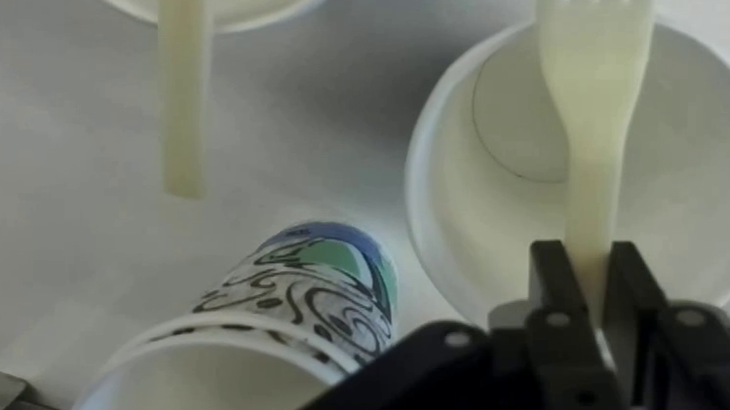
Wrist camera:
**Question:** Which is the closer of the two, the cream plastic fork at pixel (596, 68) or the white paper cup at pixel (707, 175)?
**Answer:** cream plastic fork

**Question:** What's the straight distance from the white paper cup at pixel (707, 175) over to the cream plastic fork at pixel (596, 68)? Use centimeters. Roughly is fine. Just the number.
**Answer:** 5

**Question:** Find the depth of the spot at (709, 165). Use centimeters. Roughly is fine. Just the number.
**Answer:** 16

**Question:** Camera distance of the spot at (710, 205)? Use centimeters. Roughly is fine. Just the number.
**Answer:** 17

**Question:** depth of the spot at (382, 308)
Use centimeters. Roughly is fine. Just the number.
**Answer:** 24

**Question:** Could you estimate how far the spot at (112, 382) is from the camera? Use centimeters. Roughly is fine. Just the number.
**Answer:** 19

